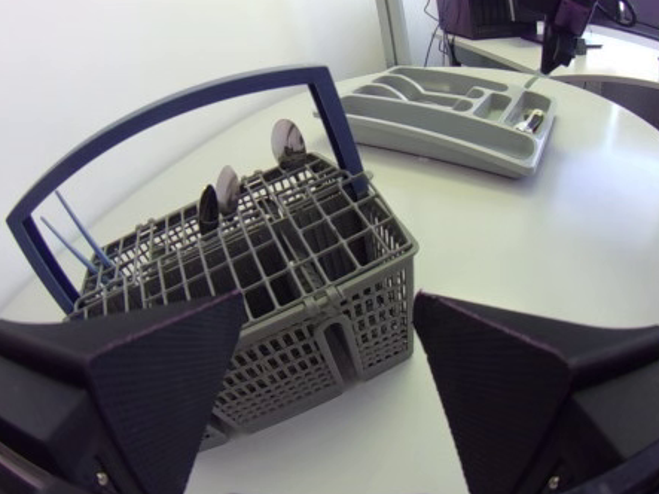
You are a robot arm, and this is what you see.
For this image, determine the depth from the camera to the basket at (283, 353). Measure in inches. 7.3 inches
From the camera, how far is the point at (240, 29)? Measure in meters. 0.673 meters
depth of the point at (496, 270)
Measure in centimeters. 29.2 centimeters
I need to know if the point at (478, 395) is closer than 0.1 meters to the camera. yes
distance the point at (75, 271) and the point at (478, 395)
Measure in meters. 0.584 meters
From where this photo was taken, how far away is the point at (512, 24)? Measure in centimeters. 96.7 centimeters
